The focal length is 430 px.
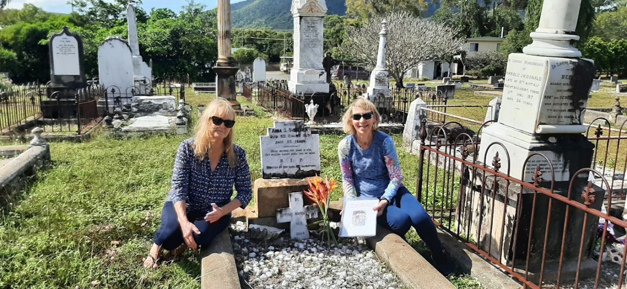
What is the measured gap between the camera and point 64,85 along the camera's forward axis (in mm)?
11273

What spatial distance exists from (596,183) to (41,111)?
434 inches

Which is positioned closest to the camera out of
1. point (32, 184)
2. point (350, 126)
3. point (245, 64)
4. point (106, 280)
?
point (106, 280)

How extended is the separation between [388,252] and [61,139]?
22.8 ft

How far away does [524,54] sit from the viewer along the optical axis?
3672 millimetres

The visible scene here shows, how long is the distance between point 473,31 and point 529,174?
53254 mm

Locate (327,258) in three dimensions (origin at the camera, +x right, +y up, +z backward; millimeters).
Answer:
(113, -896, -3404)

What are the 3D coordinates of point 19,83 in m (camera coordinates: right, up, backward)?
(-19.40, 3.99, -28.64)

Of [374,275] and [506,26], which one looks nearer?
[374,275]

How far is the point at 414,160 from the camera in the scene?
7.09 meters

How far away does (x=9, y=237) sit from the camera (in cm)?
351

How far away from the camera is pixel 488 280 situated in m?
3.19

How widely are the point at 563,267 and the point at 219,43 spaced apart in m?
11.1

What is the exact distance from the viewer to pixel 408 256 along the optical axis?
124 inches

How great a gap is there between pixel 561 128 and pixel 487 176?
68 cm

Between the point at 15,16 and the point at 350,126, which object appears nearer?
the point at 350,126

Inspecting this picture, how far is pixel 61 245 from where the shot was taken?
11.1 ft

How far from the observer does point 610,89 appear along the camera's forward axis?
91.1ft

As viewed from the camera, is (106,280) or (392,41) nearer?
(106,280)

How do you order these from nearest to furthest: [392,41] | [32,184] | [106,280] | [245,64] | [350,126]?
[106,280] < [350,126] < [32,184] < [392,41] < [245,64]

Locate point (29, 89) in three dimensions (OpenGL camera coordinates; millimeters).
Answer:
(-7790, 1519, -11922)

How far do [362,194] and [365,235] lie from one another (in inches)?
18.5

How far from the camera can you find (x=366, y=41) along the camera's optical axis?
99.7 ft
